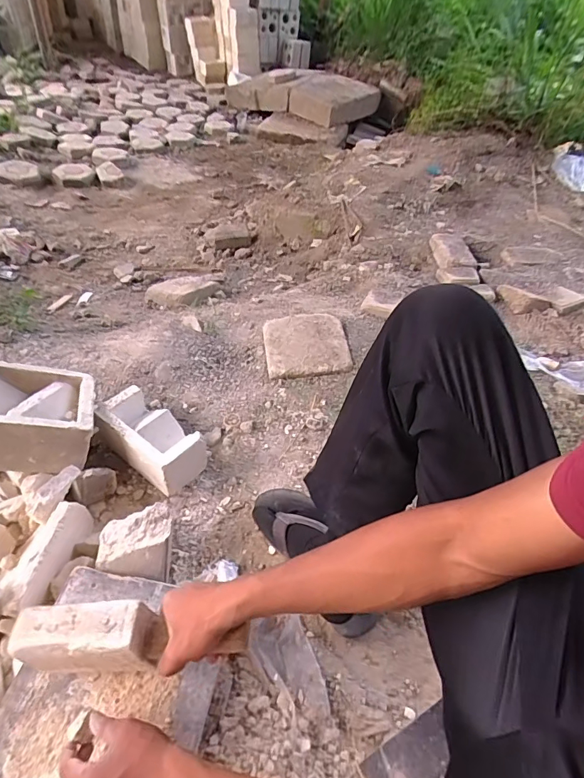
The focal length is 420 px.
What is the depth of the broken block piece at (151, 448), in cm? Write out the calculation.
Edge pixels: (107, 400), (196, 478)
True size ≈ 22.8 cm
Apparent size = sqrt((196 - 107)^2 + (478 - 400)^2) = 118 px
Distance from the camera = focal length * true size / apparent size = 420 * 22.8 / 118 = 81.2 cm
